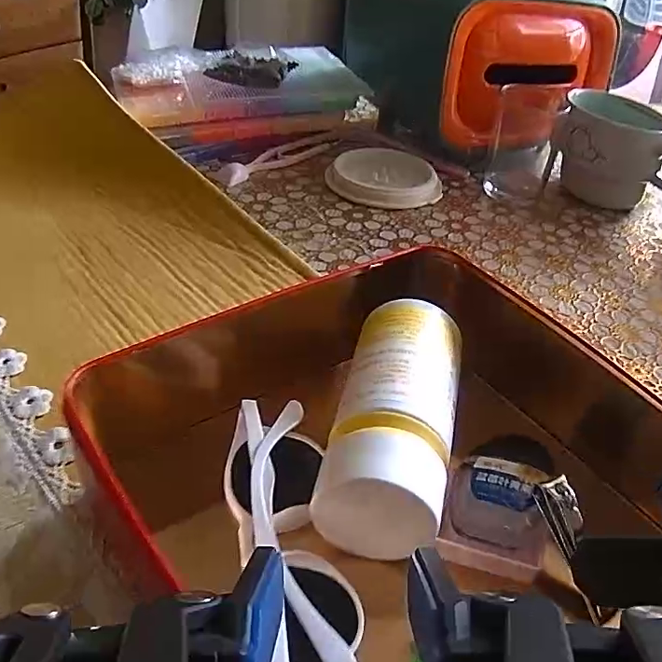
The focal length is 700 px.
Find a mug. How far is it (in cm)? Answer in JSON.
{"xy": [615, 147], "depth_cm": 46.0}
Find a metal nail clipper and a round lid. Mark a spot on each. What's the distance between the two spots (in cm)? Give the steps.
Metal nail clipper: at (558, 508), depth ≈ 24.3 cm
Round lid: at (380, 175), depth ≈ 48.8 cm
Offset across the image ≈ 20.6 cm
Depth offset = 48.8 − 24.3 = 24.5 cm
Straight-line distance = √(offset across the image² + depth offset²) = √(20.6² + 24.5²) = 32.0 cm
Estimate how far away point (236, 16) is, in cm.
154.7
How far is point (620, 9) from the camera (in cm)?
175.7
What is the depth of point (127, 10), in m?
1.350
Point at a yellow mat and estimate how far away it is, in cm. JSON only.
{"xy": [83, 223], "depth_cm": 42.6}
